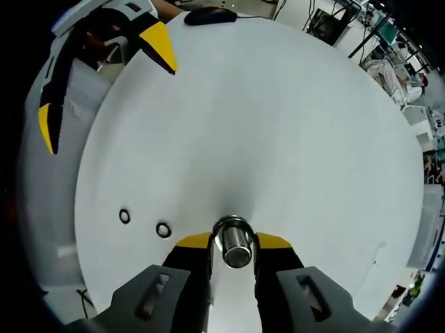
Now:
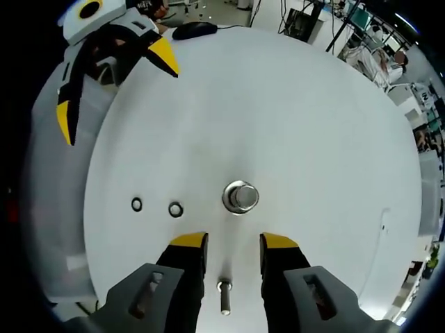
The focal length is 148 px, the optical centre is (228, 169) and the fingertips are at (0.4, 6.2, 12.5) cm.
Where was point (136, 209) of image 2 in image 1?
[124, 221]
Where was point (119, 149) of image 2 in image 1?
[108, 153]
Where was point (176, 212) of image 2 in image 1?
[164, 232]
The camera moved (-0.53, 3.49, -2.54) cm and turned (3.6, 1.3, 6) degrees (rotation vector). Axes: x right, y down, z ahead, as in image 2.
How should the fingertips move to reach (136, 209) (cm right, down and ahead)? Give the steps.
In image 1: (124, 221)
Lens distortion: too large to triangulate
Estimated depth ≈ 15.9 cm
Right of the camera ≈ -11.8 cm
Down from the camera ≈ 5.1 cm
From the fingertips = (right, down, depth) − fingertips = (-11.8, 5.1, 15.9) − (0.4, 6.2, 12.5) = (-12.2, -1.1, 3.4) cm
Between the fingers? no
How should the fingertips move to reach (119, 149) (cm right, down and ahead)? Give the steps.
In image 1: (108, 153)
Lens distortion: too large to triangulate
Estimated depth ≈ 17.4 cm
Right of the camera ≈ -16.1 cm
Down from the camera ≈ -3.0 cm
From the fingertips = (right, down, depth) − fingertips = (-16.1, -3.0, 17.4) − (0.4, 6.2, 12.5) = (-16.5, -9.2, 4.9) cm
Between the fingers? no
